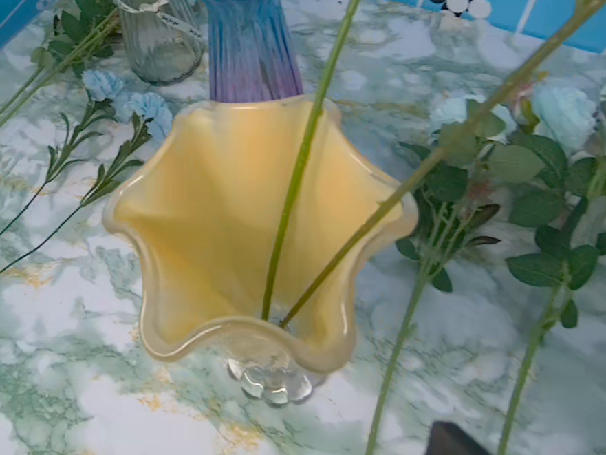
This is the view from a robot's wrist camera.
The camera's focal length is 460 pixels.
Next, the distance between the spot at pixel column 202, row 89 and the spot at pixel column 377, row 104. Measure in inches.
8.3 inches.
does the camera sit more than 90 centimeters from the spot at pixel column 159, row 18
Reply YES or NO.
NO.
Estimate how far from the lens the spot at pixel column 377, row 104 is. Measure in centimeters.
55.8 centimeters.
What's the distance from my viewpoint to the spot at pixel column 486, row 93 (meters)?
0.566 meters.
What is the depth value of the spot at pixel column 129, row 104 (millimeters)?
502 millimeters.
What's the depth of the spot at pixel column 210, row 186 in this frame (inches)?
10.7 inches.
